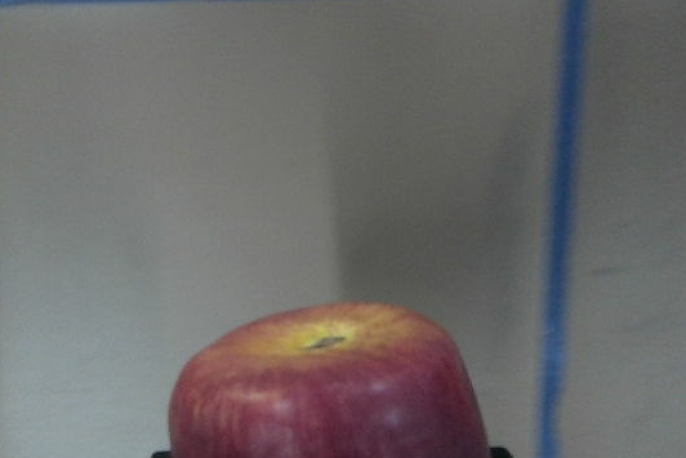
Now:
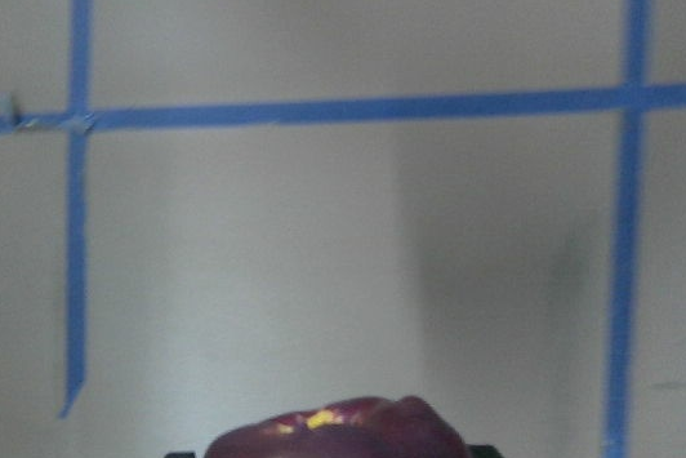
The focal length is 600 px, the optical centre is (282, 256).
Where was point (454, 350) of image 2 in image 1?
[397, 244]
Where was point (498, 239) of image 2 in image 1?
[441, 126]
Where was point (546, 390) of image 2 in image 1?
[488, 281]
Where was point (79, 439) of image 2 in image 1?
out of view
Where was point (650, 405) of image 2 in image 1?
[588, 293]
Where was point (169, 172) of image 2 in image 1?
[84, 54]
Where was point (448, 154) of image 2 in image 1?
[389, 35]
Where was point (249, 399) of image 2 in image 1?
[182, 305]
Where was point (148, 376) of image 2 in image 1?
[68, 284]
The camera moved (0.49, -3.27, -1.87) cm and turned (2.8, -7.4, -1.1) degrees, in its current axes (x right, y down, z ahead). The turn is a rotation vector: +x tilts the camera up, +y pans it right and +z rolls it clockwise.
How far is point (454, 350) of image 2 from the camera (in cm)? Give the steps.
In image 1: (397, 244)
Lens distortion: small
With the camera's turn undone = (397, 244) rotated by (-2.8, 7.4, 1.1) degrees = (480, 277)
Parallax in y = 277 − 350 = -73 px
Pixels from centre = 277 − 256 = 21 px
Depth = (focal length × move down − pixels from centre × move ahead) / parallax = (600 × (-3.27) − 21 × (-1.87)) / (-73) = (-1962 − (-39.27)) / (-73) = -1922.73 / (-73) = 26.3 cm
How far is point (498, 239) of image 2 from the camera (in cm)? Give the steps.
In image 1: (441, 126)
Lens distortion: small
With the camera's turn undone = (441, 126) rotated by (-2.8, 7.4, 1.1) degrees = (528, 155)
Parallax in y = 155 − 239 = -84 px
Pixels from centre = 155 − 256 = -101 px
Depth = (focal length × move down − pixels from centre × move ahead) / parallax = (600 × (-3.27) − (-101) × (-1.87)) / (-84) = (-1962 − 188.87) / (-84) = -2150.87 / (-84) = 25.6 cm
